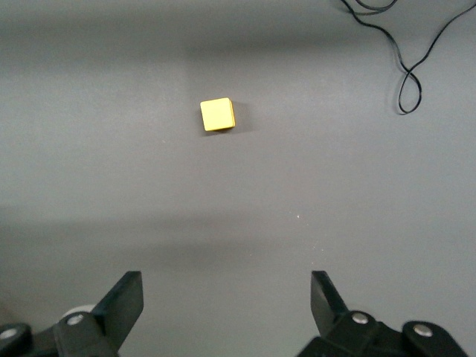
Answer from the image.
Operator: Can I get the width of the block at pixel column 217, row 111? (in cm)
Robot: 5.4 cm
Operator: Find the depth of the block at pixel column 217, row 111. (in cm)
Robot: 49.5 cm
